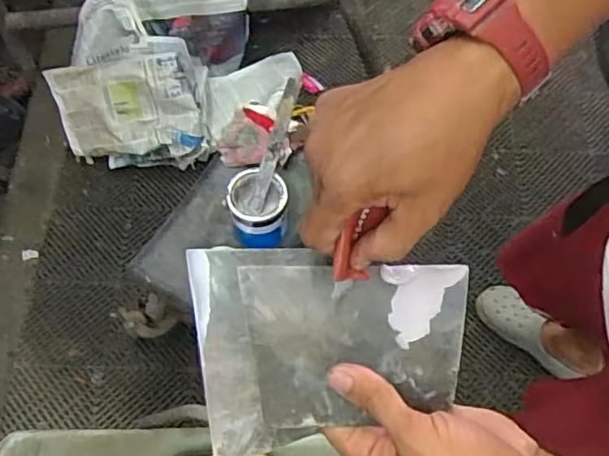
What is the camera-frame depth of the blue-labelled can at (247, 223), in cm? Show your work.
Edge pixels: (256, 166), (256, 248)
Real size parallel to the image plane ~ 15.0 cm
Size in the image = 248 - 166 = 82 px
Focal length ~ 580 px
Depth = focal length * real size / size in the image = 580 * 15.0 / 82 = 106.1 cm
